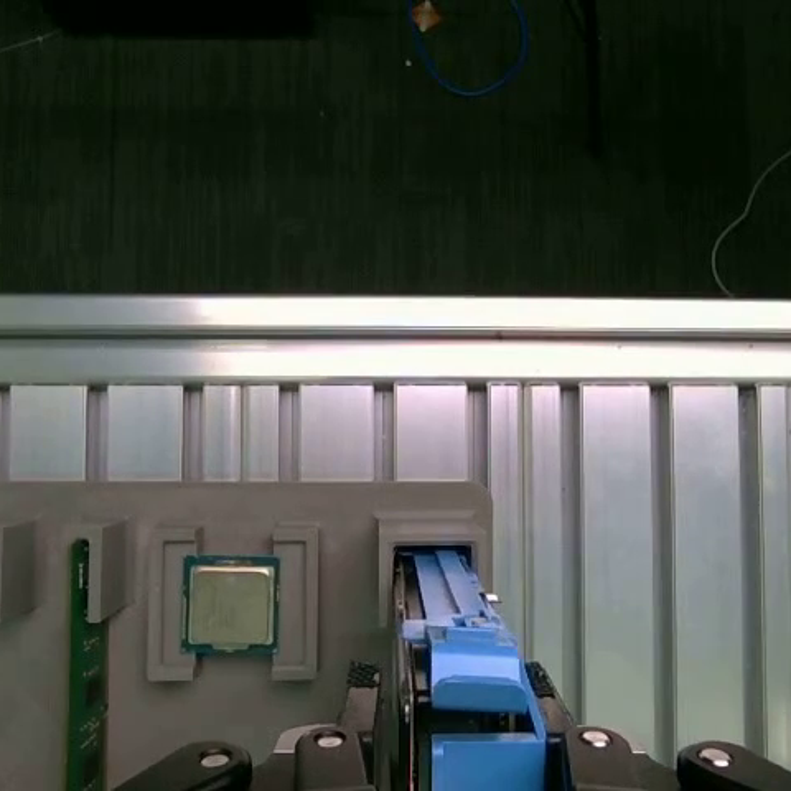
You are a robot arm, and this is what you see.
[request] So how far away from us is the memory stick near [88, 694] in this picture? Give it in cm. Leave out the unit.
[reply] 24.1
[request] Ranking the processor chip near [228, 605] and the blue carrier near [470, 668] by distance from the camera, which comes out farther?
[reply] processor chip
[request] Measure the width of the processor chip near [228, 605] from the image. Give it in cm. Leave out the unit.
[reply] 3.6
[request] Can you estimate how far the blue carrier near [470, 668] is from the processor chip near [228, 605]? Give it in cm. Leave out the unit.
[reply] 14.7
